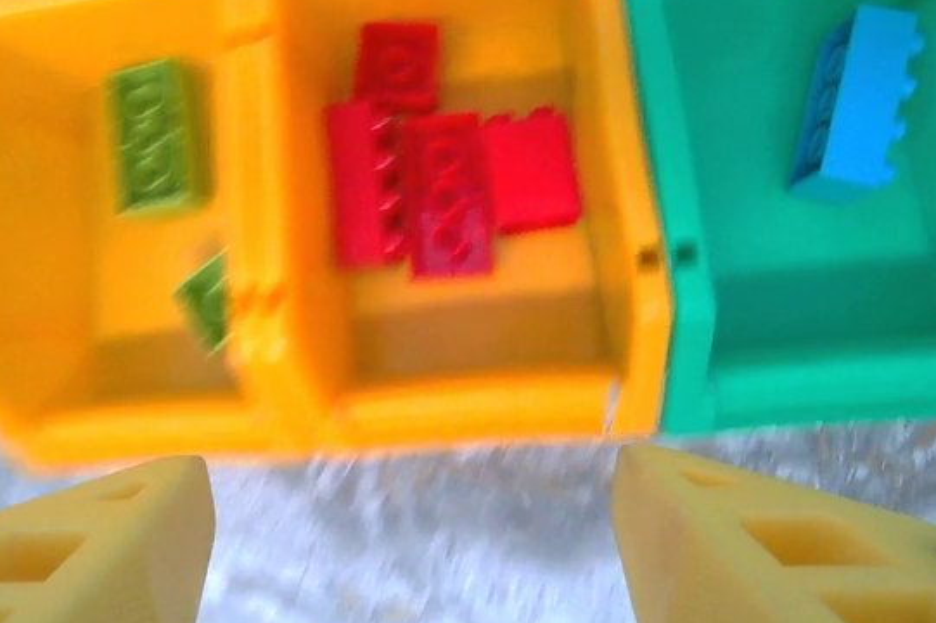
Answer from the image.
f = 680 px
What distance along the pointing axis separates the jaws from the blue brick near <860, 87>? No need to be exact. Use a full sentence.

Measured along the approach axis, the fingertips are short of the blue brick near <860, 87> by 6 in.

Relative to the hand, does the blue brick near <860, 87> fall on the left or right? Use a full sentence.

From the hand's current position, the blue brick near <860, 87> is to the right.

